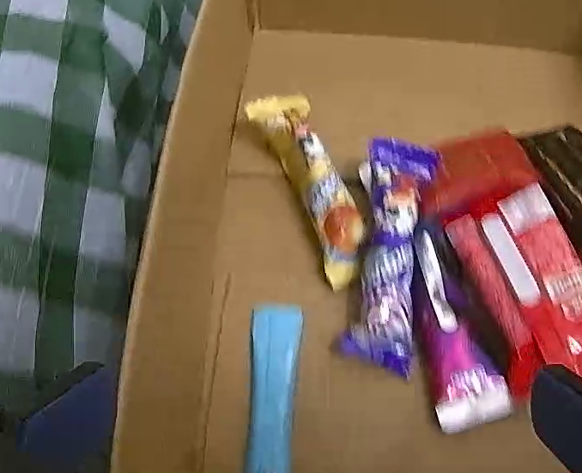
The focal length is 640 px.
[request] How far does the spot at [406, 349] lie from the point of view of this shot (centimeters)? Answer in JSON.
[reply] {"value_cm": 29}
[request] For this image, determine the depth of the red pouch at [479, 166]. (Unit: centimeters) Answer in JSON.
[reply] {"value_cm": 34}
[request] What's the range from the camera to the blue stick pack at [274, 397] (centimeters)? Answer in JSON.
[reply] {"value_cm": 29}
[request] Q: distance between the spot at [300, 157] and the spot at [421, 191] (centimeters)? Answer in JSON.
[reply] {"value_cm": 7}
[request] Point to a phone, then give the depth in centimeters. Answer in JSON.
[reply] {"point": null, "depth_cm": null}
